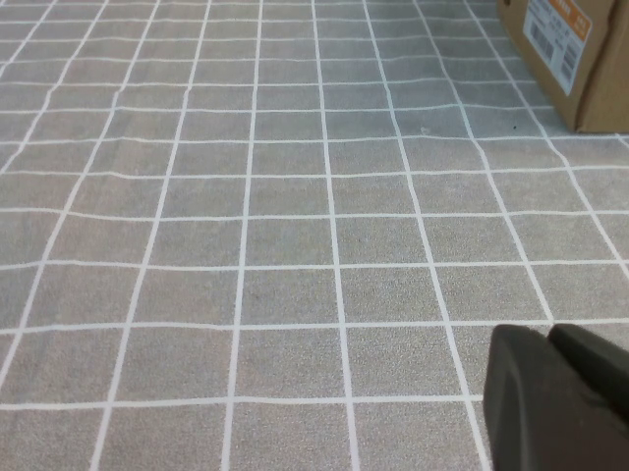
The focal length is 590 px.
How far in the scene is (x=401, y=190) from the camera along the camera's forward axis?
35.0 cm

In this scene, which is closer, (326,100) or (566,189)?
(566,189)

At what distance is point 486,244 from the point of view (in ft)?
1.037

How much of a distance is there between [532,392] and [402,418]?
16.4 cm

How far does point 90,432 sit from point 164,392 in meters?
0.031

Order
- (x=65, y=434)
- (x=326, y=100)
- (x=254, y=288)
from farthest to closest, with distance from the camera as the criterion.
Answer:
1. (x=326, y=100)
2. (x=254, y=288)
3. (x=65, y=434)

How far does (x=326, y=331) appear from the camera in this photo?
273 millimetres

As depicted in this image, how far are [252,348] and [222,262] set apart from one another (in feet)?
0.192

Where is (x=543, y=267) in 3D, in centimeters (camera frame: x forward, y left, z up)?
(30.4, -11.8, -0.9)

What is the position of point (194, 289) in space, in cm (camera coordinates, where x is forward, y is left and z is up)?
(29.1, 5.7, -2.0)

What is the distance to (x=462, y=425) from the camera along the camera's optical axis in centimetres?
23.8

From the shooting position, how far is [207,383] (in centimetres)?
25.2

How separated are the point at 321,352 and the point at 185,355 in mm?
60

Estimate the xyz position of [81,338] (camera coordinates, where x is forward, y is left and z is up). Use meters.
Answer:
(0.269, 0.103, -0.040)

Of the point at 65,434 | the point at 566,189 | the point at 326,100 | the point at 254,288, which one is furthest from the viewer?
the point at 326,100

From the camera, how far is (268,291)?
291mm

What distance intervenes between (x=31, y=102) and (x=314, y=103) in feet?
0.653

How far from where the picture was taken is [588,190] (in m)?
0.350

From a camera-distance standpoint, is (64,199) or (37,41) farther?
(37,41)

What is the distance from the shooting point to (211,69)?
46.3 cm

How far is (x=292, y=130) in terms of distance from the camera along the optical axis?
399 mm

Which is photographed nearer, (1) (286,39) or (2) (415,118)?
(2) (415,118)

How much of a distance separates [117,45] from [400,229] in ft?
1.018
